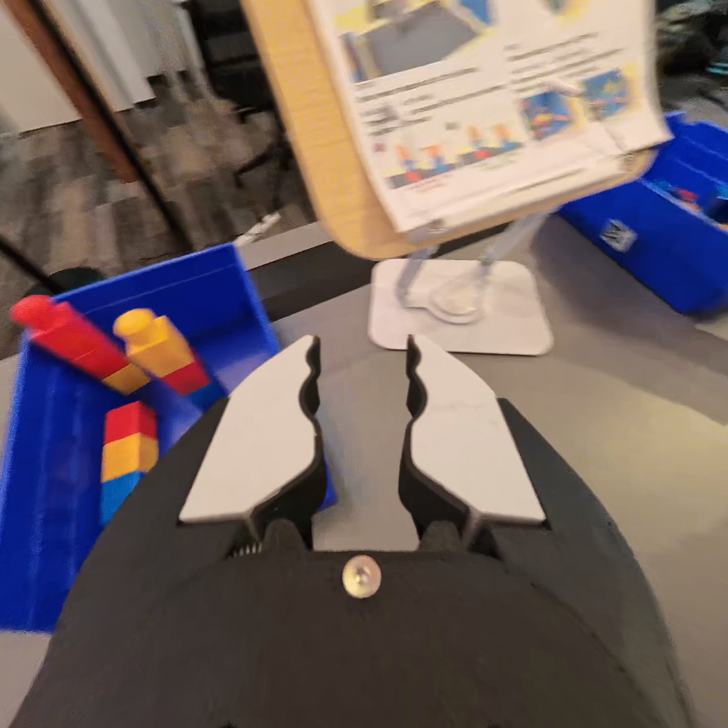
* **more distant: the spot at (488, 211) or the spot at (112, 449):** spot at (112, 449)
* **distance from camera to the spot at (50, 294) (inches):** 55
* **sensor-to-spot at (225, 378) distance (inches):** 15
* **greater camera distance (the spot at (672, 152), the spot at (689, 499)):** spot at (672, 152)
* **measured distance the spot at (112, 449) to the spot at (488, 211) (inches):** 16
